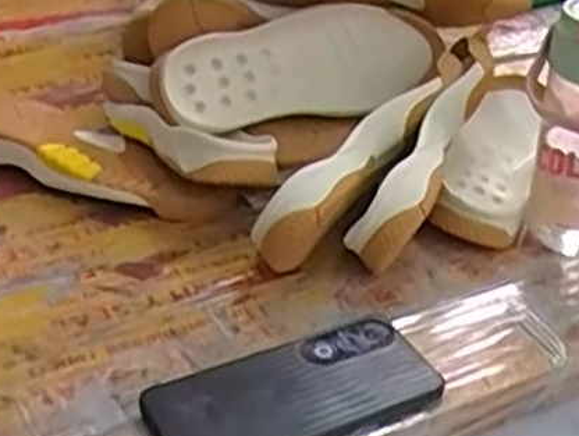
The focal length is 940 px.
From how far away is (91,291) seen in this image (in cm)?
66.9

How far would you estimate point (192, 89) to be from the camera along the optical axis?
0.774 m

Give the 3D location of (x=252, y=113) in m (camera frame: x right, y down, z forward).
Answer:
(-0.031, -0.089, 0.801)

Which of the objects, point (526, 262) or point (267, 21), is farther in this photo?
point (267, 21)

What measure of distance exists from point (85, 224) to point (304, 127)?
0.199 meters

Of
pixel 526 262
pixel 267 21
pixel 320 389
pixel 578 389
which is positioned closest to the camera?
pixel 320 389

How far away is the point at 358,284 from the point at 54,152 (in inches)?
10.93

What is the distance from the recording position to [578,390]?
638mm

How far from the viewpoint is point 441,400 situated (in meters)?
0.564

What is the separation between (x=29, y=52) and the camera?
1.103 m

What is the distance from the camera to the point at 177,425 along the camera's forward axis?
52.8cm

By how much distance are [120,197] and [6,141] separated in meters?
0.129

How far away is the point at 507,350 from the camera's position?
600mm

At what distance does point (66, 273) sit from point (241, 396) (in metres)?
0.205

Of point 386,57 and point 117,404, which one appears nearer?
point 117,404

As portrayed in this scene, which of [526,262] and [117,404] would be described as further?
[526,262]

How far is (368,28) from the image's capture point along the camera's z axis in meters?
0.839

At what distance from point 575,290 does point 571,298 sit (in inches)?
0.41

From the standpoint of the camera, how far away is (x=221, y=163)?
71.4cm

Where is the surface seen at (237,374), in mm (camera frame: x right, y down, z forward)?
(-31, 93, 567)

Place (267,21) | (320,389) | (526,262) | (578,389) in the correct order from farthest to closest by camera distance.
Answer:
(267,21)
(526,262)
(578,389)
(320,389)

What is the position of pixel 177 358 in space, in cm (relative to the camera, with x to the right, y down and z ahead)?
(-7.2, 9.1, 61.2)
